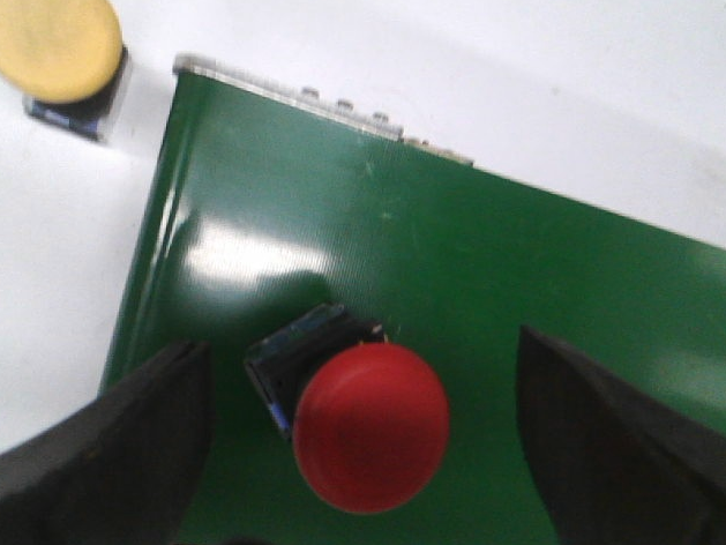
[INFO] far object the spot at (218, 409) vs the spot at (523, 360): the spot at (218, 409)
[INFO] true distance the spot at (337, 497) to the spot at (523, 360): 51 millimeters
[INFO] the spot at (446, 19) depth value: 283 millimeters
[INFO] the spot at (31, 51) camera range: 164 millimeters
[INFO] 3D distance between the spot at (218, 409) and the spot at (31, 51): 125 millimeters
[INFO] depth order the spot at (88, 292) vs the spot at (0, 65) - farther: the spot at (88, 292)
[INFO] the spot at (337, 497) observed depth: 129 millimeters
